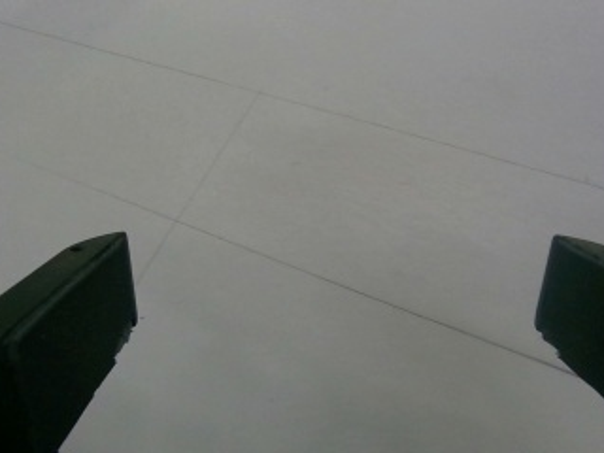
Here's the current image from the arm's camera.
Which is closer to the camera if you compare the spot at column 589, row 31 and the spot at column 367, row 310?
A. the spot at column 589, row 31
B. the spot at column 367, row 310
B
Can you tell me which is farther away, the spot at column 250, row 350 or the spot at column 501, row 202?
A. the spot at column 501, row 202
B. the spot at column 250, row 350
A
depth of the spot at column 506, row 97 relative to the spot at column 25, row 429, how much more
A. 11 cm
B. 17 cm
B
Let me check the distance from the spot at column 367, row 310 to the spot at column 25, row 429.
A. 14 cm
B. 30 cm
A
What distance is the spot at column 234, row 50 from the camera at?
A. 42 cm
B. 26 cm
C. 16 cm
B
